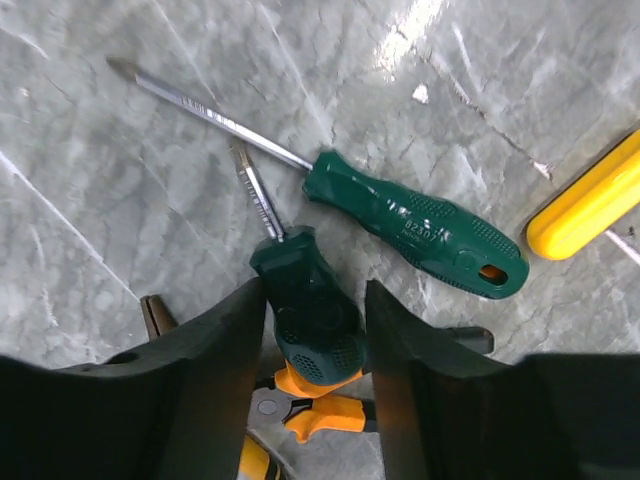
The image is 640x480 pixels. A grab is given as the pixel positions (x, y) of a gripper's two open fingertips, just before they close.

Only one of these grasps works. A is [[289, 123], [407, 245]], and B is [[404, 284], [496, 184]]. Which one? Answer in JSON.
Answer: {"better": "B", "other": "finger_hits_object"}

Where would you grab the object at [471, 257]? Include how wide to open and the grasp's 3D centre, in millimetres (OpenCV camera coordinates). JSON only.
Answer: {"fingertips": [[375, 266], [450, 159]], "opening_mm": 49, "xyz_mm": [31, -8, 148]}

